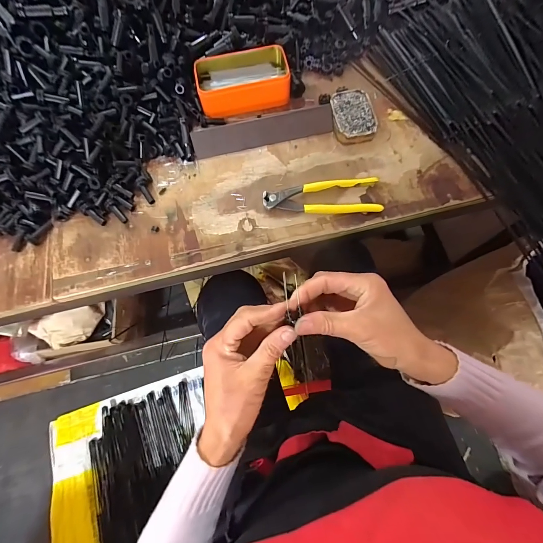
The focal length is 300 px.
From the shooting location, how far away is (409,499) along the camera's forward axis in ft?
0.729

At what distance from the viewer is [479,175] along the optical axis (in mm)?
423

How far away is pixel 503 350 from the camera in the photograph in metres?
0.521

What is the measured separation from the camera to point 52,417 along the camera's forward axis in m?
1.032

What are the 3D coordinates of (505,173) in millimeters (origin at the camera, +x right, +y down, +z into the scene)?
(325, -136, 411)

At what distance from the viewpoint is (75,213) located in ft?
1.406

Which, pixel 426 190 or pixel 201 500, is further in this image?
pixel 426 190

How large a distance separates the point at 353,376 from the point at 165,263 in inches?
12.91

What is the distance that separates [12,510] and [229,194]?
1290mm

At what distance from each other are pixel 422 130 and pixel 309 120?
6.84 inches

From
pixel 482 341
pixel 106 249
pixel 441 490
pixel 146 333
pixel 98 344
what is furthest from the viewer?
pixel 146 333

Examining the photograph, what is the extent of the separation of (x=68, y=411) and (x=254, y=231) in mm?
1042

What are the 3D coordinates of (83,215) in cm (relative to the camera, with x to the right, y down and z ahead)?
(-27.3, -8.0, 42.8)

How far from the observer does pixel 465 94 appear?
435 mm

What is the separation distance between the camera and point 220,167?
1.489 ft

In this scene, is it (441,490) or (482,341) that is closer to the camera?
(441,490)

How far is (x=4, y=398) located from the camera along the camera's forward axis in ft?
3.411

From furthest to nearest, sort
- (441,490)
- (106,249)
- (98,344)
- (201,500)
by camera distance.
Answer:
(98,344)
(106,249)
(201,500)
(441,490)

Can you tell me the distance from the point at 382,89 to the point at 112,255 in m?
0.492

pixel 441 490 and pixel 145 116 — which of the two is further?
pixel 145 116

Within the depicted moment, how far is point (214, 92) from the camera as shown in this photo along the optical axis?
0.452m

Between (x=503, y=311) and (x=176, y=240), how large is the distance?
1.900 feet

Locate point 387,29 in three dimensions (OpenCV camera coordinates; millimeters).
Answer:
(196, -408, 497)
